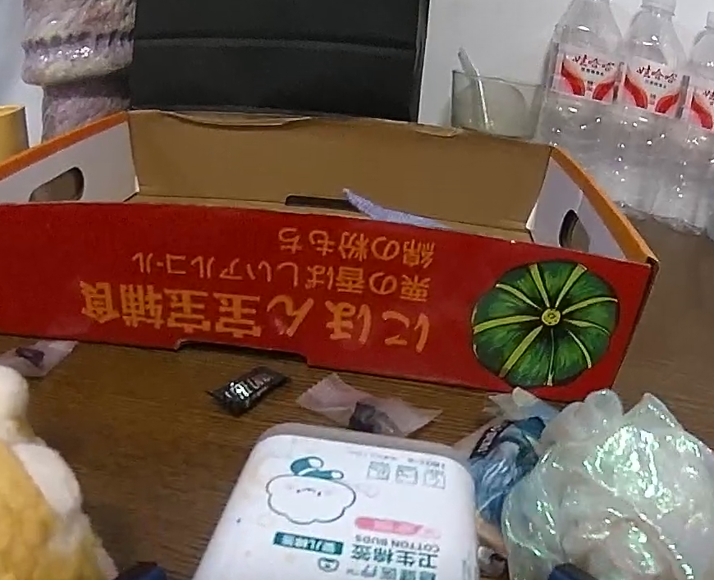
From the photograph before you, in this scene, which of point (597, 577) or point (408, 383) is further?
point (408, 383)

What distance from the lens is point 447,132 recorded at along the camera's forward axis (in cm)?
42.9

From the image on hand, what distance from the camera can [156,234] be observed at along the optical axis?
23.6cm

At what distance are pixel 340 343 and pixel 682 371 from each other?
18.5 cm

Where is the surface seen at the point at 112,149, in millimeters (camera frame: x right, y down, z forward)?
(-180, -112, 424)

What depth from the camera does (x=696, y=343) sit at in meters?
0.33

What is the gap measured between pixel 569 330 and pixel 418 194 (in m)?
0.23

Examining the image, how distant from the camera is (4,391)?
0.496 ft

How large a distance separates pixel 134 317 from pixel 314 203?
22.5 cm

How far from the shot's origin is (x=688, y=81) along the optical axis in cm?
48.8

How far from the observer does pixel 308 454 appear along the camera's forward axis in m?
0.15

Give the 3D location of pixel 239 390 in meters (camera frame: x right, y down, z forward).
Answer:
(-0.046, 0.038, 0.232)

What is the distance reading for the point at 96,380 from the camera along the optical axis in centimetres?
24.4

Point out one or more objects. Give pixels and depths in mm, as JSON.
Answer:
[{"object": "orange-red cardboard box", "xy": [277, 294], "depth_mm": 243}, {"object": "cotton bud tub", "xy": [351, 556], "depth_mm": 119}]

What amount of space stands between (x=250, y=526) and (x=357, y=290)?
0.415ft

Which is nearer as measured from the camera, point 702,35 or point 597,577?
point 597,577

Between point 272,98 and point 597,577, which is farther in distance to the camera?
point 272,98

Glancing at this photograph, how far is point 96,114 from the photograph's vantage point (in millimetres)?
555
